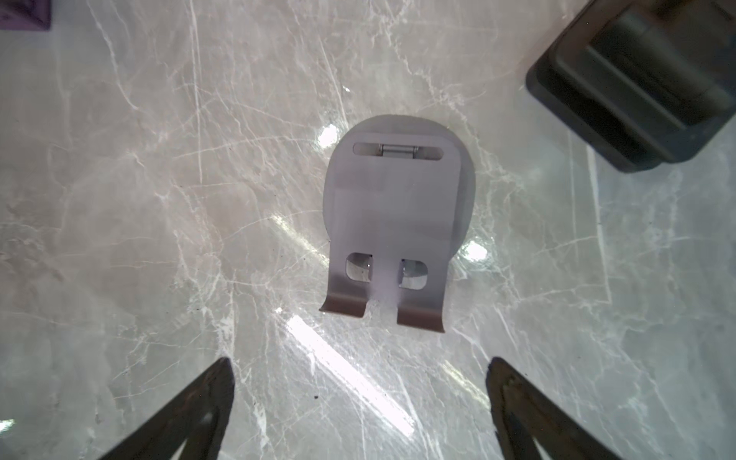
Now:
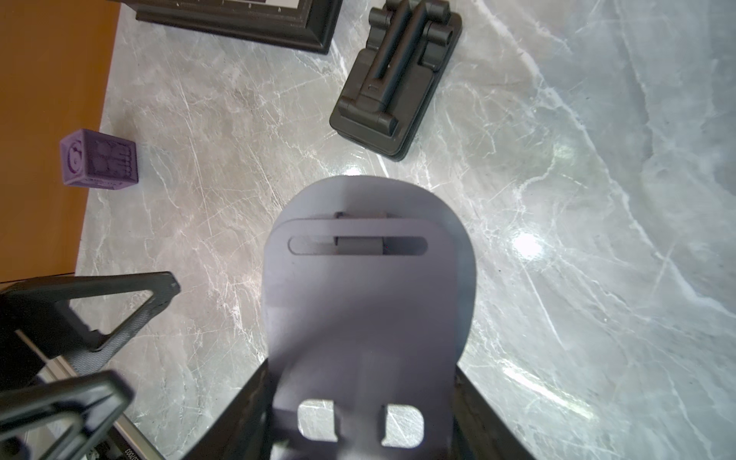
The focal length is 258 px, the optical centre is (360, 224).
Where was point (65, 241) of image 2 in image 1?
out of view
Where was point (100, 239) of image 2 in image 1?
out of view
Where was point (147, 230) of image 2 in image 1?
[58, 129]
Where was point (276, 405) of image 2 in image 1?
moved
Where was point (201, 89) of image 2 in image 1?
out of view
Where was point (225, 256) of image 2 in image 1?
[224, 227]
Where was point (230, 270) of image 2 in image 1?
[230, 254]
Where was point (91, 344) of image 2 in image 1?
out of view
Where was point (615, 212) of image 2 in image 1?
out of view
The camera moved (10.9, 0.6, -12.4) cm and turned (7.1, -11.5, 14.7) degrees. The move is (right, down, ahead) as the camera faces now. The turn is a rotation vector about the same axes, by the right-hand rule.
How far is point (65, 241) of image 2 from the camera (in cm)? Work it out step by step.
In image 1: out of view, so can't triangulate
Estimated depth ≈ 45.8 cm
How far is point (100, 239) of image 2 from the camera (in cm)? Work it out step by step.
In image 1: out of view, so can't triangulate
Estimated depth ≈ 39.4 cm
